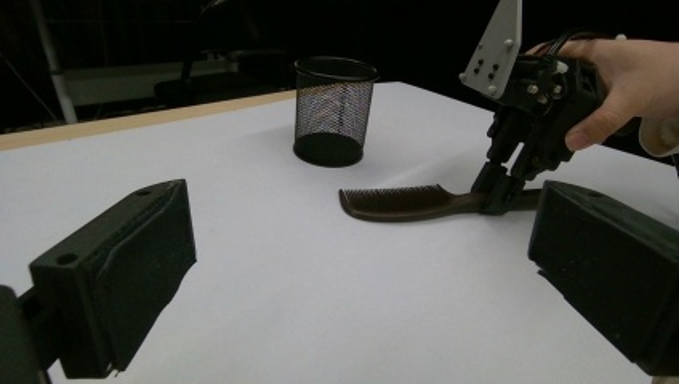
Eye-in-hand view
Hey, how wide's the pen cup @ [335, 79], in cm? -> That'd be about 7.6 centimeters.
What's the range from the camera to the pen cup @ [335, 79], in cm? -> It's about 32.8 centimeters away.
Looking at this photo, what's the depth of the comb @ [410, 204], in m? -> I'd say 0.324 meters.
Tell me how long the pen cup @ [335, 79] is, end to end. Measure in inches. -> Around 4.9 inches long.
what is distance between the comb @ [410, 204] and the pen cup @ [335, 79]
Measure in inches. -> Straight line: 5.4 inches.
